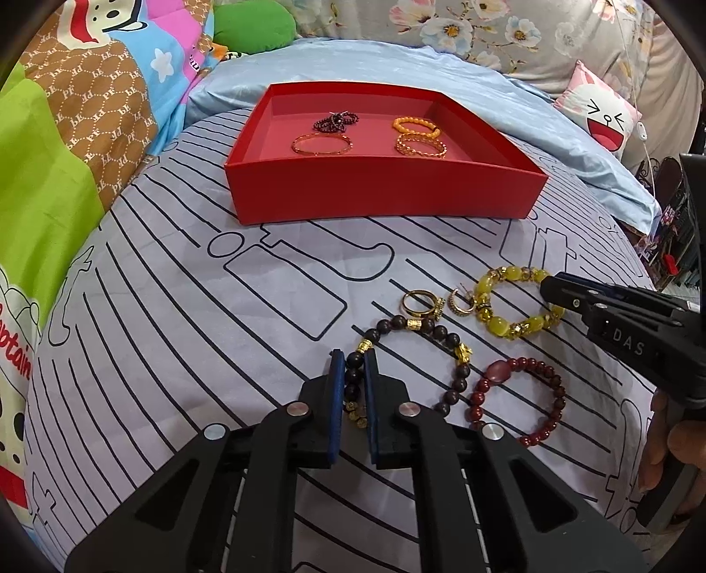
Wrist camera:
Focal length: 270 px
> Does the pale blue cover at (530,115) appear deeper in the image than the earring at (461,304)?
yes
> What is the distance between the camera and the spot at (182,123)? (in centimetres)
30.8 centimetres
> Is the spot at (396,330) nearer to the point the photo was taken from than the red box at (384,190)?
yes
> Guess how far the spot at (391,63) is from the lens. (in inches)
19.8 inches
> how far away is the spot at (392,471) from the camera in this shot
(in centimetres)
9.9 centimetres
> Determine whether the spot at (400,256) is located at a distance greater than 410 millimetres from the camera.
no
